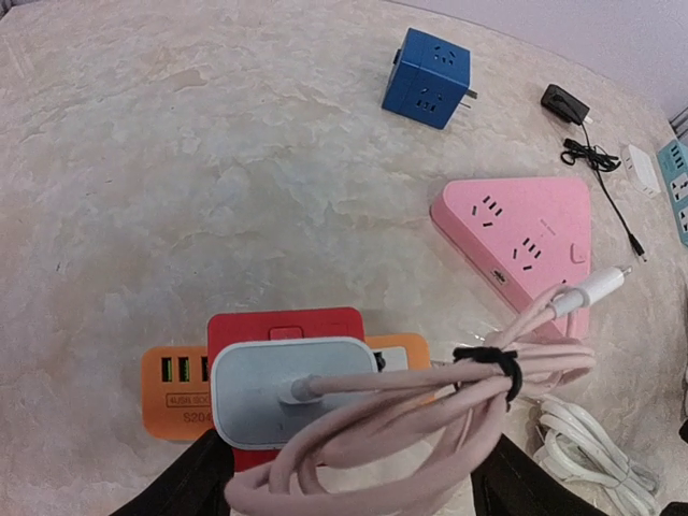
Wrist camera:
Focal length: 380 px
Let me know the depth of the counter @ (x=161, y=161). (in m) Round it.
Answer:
~0.25 m
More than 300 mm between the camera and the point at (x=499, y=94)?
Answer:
yes
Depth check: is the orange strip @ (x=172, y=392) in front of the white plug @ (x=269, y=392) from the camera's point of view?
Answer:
no
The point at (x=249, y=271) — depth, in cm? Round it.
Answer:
~24 cm
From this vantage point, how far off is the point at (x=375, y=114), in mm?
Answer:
~312 mm
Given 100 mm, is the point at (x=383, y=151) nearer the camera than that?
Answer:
no
